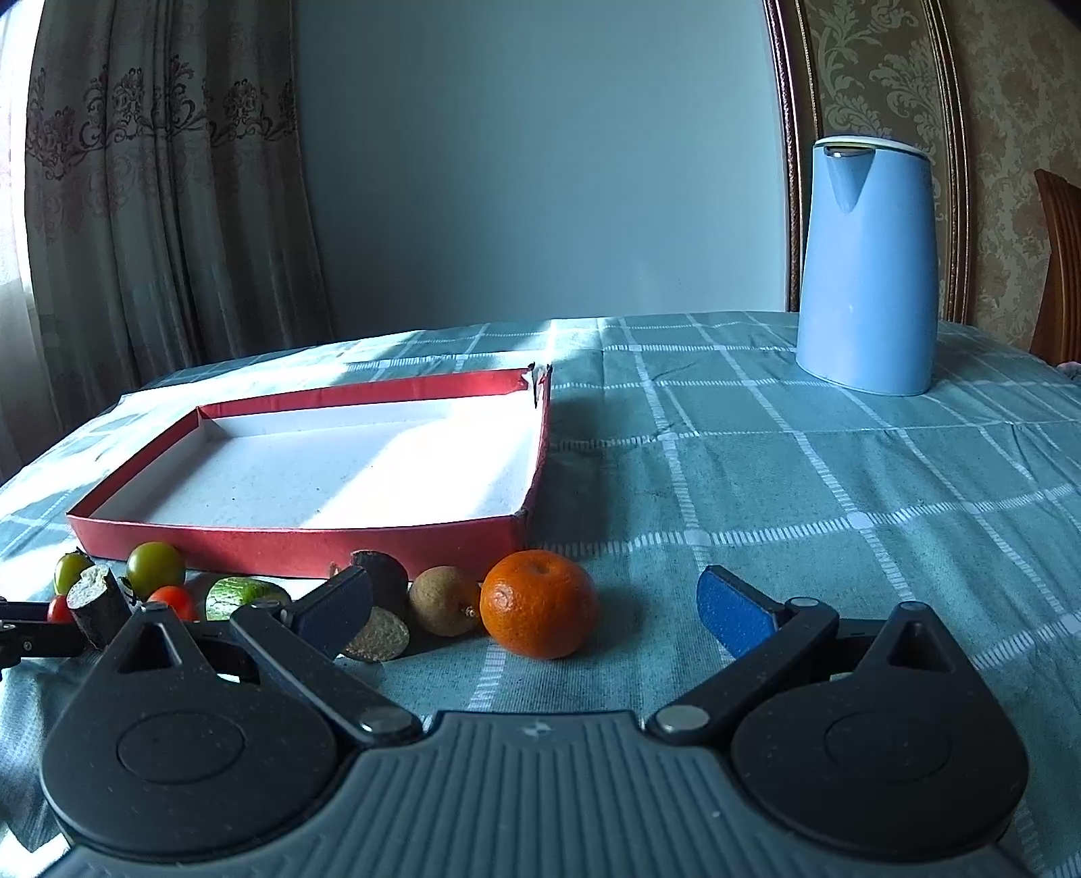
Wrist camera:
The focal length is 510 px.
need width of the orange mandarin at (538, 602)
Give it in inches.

1.7 in wide.

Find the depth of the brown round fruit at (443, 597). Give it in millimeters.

It's about 184 mm away.

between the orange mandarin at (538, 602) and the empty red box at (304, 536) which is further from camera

The empty red box is the more distant one.

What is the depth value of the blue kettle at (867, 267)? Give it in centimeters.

34.4 cm.

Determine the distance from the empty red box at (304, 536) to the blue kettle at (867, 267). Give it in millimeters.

Roughly 457 mm.

